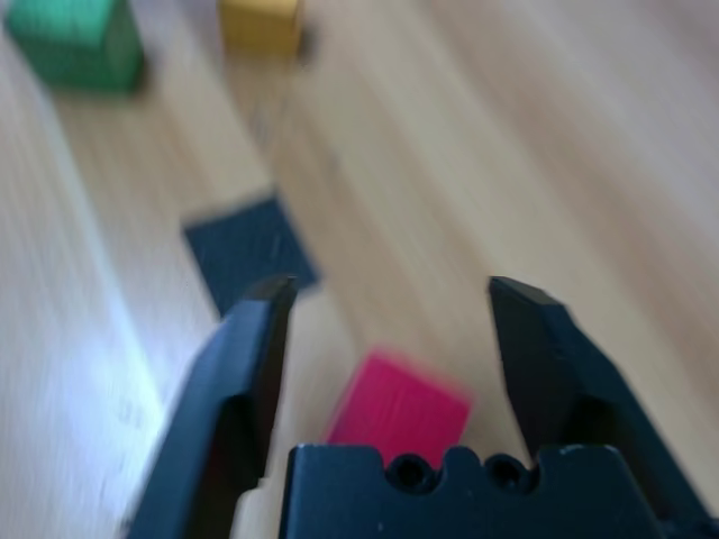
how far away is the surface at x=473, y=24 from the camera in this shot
11.7 inches

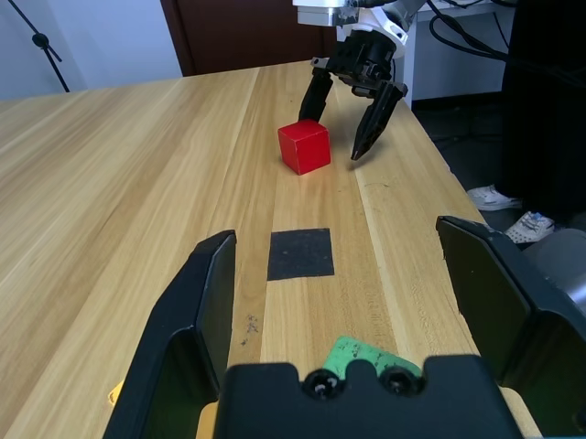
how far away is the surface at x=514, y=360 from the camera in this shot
3.1 inches

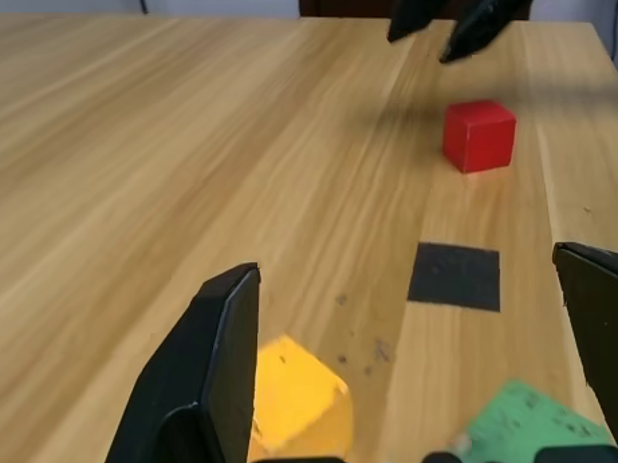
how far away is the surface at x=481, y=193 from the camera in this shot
14.2 inches

